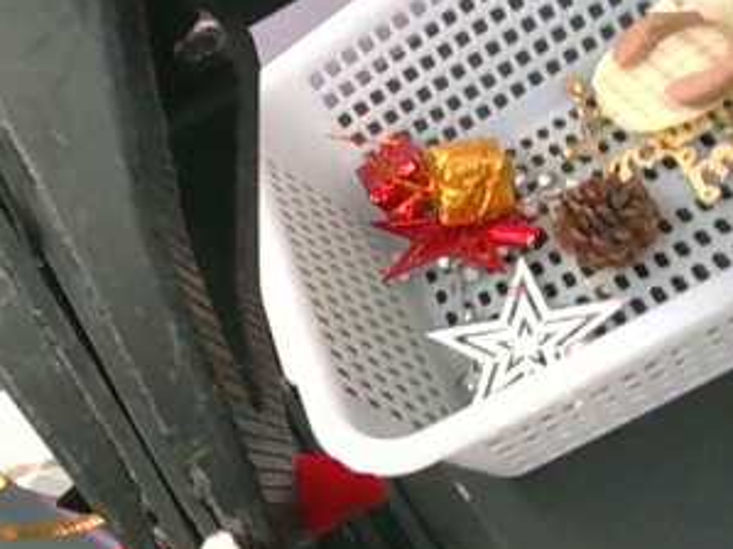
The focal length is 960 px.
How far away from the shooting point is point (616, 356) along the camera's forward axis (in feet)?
1.06

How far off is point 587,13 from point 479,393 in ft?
0.69

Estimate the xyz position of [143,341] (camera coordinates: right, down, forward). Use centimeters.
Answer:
(-2.1, 0.6, 8.7)

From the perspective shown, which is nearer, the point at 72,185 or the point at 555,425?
the point at 72,185

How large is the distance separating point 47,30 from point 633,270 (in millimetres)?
401

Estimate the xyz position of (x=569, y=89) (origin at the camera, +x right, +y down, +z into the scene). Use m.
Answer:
(0.104, -0.096, 0.529)

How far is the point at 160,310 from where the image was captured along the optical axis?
0.09 meters

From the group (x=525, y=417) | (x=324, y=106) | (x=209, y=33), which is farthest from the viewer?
(x=324, y=106)

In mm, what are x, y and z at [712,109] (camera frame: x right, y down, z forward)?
(156, -75, 474)

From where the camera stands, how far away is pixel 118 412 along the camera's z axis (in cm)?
8.8

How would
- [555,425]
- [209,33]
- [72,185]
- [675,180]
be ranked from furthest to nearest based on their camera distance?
[675,180]
[555,425]
[209,33]
[72,185]

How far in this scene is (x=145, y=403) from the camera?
0.09m

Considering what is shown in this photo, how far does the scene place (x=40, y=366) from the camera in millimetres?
86

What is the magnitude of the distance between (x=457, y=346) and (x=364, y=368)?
2.82 inches

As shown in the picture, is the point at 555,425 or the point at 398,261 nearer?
the point at 555,425

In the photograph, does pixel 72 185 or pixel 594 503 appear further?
pixel 594 503

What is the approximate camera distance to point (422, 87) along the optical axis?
0.53m

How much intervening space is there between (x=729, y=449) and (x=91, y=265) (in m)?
0.36

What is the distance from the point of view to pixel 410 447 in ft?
1.12

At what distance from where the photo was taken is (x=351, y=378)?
15.42 inches

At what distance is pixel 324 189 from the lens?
0.52 m

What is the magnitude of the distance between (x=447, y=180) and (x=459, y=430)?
181 mm

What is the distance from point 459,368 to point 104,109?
0.39 meters
